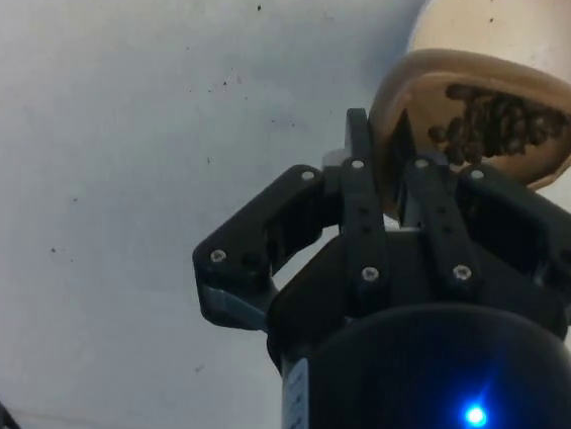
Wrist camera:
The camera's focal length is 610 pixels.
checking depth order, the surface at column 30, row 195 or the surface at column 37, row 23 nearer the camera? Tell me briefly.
I'd say the surface at column 37, row 23.
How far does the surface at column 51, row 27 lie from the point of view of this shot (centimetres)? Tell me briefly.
The surface at column 51, row 27 sits about 40.4 centimeters away.
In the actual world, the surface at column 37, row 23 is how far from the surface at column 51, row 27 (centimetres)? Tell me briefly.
Looks like 0.8 centimeters.
